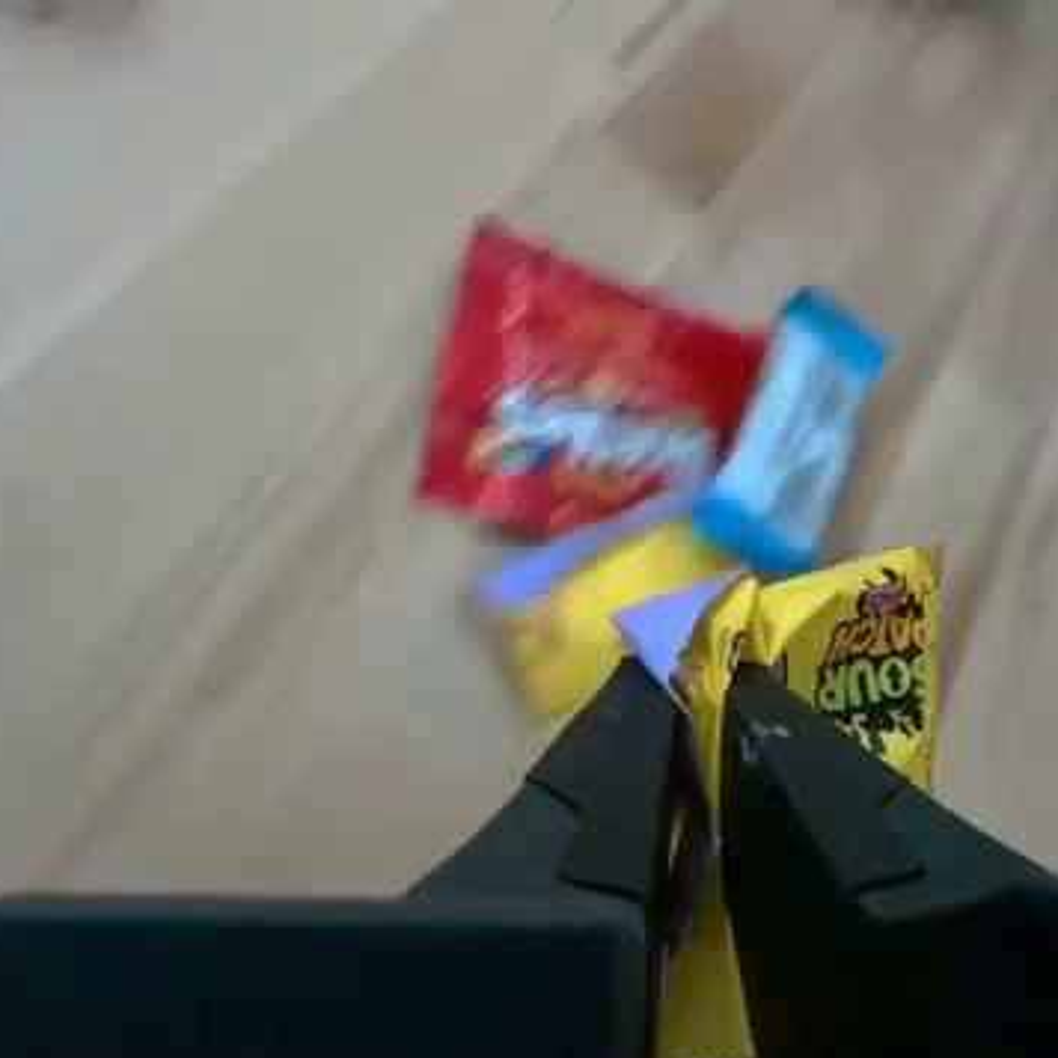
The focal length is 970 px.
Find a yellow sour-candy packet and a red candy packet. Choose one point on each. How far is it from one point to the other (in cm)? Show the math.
Yellow sour-candy packet: pixel (845, 625), depth ≈ 12.3 cm
Red candy packet: pixel (592, 381), depth ≈ 23.4 cm
Gap across the image ≈ 6.0 cm
Depth gap = 23.4 - 12.3 = 11.1 cm
Straight-line distance = sqrt(gap across the image^2 + depth gap^2) = sqrt(6.0^2 + 11.1^2) = 12.6 cm
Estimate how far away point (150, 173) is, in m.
0.210
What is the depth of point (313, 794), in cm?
18.9
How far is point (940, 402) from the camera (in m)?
0.295
